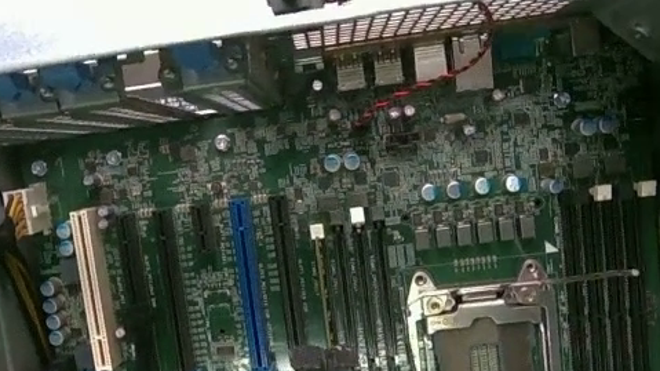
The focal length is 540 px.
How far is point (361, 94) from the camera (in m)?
0.276
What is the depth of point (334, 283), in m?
0.286
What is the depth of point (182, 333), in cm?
28.7
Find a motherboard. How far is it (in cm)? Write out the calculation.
Location: (454, 233)
Endpoints: (45, 281), (656, 232)
Apparent size = √((656 - 45)² + (281 - 232)²) = 613 px
Actual size ≈ 32.0 cm
Depth = focal length · actual size / apparent size = 540 · 32.0 / 613 = 28.2 cm
